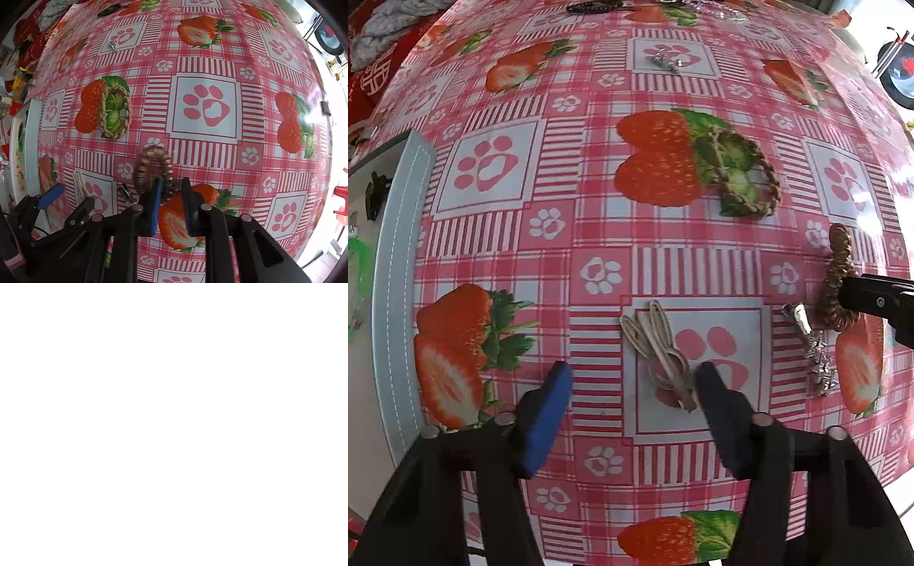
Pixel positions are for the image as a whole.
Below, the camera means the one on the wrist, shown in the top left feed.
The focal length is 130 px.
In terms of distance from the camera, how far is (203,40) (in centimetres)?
12.6

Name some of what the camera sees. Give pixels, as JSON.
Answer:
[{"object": "brown coil hair tie", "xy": [152, 165]}]

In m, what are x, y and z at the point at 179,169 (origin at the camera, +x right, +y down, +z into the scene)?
(0.009, 0.019, 0.127)

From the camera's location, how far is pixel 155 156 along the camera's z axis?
0.127 metres

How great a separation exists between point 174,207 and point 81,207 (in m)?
0.108

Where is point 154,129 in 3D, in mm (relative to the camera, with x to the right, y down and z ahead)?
(-16, -19, 132)

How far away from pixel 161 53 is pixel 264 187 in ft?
0.638

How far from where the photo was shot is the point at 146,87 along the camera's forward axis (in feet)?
0.443

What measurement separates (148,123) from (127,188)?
0.073 meters

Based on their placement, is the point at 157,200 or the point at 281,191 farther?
the point at 281,191

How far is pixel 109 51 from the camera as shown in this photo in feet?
0.482

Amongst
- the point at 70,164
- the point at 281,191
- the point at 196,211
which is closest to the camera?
the point at 196,211

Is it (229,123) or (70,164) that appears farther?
(70,164)

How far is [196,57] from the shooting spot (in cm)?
12.7

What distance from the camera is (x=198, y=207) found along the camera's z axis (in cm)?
7.6

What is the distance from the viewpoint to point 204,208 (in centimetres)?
7.2

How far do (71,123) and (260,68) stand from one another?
0.261m

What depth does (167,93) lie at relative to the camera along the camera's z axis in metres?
0.131
